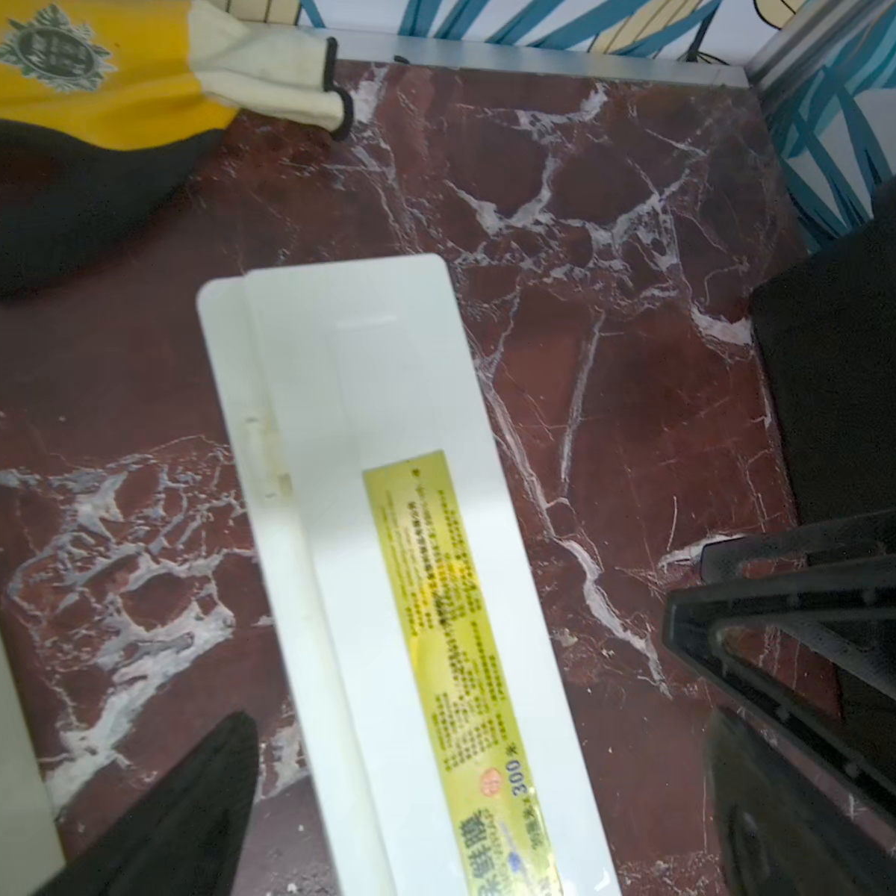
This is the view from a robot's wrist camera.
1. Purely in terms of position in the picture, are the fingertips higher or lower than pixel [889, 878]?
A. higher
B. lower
A
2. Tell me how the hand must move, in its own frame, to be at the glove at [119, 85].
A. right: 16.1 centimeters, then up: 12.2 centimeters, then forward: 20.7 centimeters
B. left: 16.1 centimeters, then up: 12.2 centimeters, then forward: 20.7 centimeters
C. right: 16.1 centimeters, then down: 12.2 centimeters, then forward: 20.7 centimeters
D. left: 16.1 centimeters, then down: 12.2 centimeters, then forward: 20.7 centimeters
B
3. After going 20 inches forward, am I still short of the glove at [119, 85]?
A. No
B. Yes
A
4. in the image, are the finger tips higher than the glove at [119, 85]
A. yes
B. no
B
